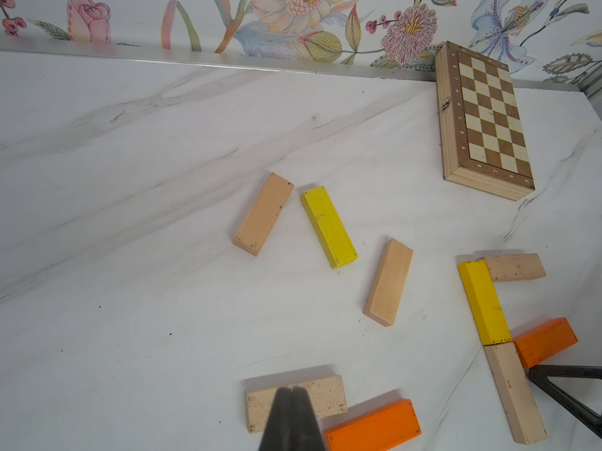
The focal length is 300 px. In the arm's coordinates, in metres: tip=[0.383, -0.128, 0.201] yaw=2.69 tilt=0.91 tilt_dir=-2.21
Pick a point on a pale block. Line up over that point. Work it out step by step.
Pale block: pixel (324, 395)
Where the gripper would land: (243, 389)
Offset right in the image ≈ 0.071 m
Offset up in the image ≈ -0.004 m
Image right, in the arm's axes = (cos(yaw), sin(yaw)) = (cos(2.69), sin(2.69)) = (-0.900, 0.436)
Image up, in the arm's axes = (-sin(yaw), cos(yaw)) = (-0.436, -0.900)
Move = offset right · image right + offset up · image up = 0.071 · (-0.900, 0.436) + (-0.004) · (-0.436, -0.900) = (-0.062, 0.035) m
Target = tip + move = (0.383, -0.128) + (-0.062, 0.035) = (0.321, -0.093) m
Distance to move = √((-0.062)² + 0.035²) = 0.071 m
Lined up before the move (within 0.02 m)? 0.071 ≥ 0.02, so no
